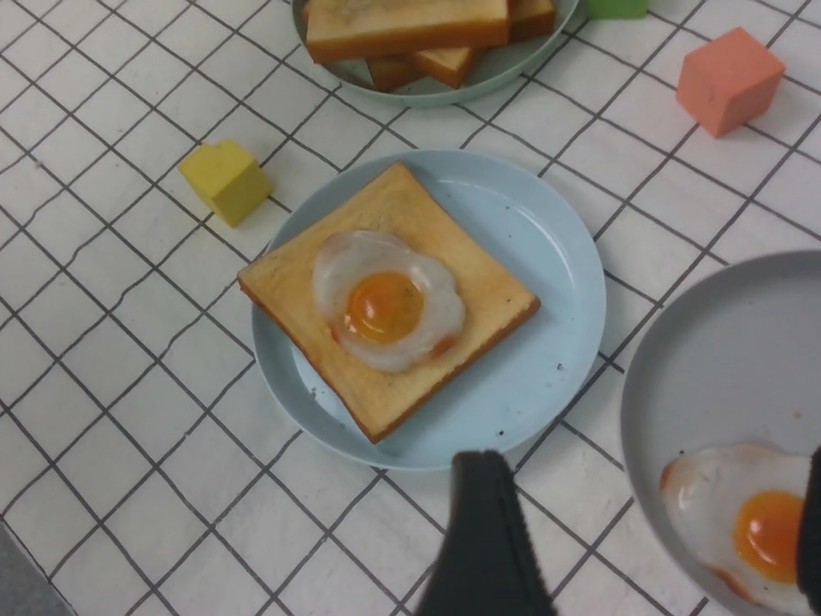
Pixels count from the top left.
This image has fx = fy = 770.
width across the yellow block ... 0.05 m
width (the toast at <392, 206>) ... 0.11 m
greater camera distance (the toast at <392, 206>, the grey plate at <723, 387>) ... The toast
